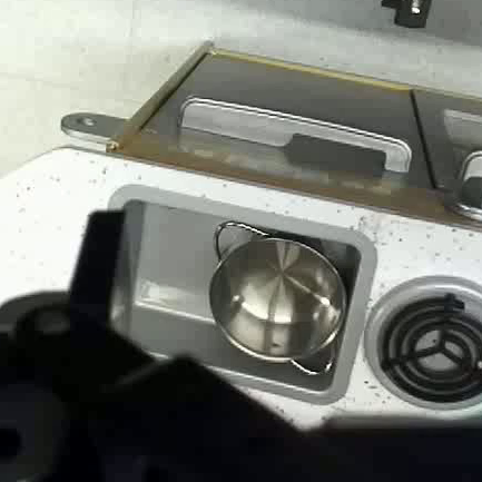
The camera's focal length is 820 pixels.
The breadth of the metal pot is about 13.5 cm.
The distance from the camera to the metal pot comes out to 81.8 cm.
